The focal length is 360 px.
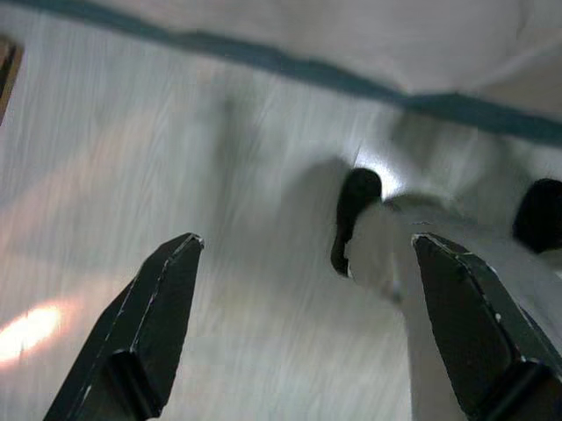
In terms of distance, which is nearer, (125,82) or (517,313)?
(517,313)

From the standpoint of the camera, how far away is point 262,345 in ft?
2.27

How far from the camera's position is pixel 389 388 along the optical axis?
2.284 feet

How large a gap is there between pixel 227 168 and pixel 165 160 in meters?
0.12

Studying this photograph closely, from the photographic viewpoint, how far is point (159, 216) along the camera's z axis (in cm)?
67.3

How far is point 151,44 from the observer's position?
63.2cm

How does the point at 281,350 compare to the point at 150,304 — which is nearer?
the point at 150,304

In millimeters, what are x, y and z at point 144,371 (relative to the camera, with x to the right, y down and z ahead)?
(-28, 32, 71)

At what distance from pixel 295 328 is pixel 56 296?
0.49 metres

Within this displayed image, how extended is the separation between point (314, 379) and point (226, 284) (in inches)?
10.01

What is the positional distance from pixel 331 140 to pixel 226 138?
0.613 ft

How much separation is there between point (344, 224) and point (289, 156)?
153 mm

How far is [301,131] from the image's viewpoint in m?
0.62

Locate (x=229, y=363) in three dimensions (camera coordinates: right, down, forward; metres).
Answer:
(-0.107, 0.299, 0.700)

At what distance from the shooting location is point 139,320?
7.2cm

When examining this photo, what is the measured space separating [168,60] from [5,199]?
1.373ft

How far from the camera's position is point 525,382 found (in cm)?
6.7

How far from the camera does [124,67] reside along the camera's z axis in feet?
2.10

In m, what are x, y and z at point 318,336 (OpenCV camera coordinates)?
(0.066, 0.240, 0.684)

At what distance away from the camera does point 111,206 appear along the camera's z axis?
0.68m

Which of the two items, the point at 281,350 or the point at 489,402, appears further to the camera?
the point at 281,350
